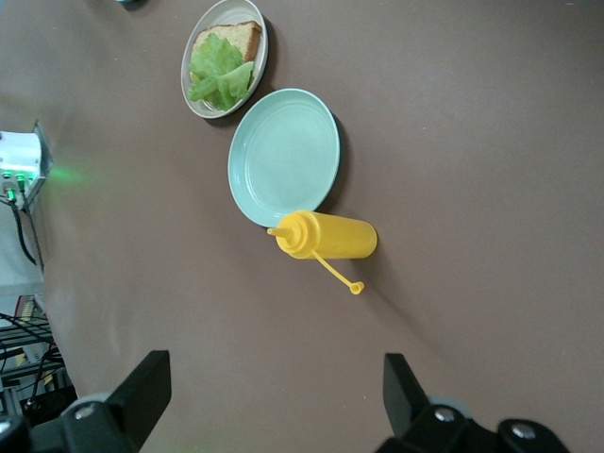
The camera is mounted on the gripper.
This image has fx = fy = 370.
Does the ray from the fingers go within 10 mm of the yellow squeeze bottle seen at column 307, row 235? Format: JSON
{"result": false}
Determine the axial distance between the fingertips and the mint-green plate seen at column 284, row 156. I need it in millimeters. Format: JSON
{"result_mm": 391}
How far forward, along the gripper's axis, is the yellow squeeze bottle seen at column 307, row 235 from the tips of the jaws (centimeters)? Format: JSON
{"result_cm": 18.3}
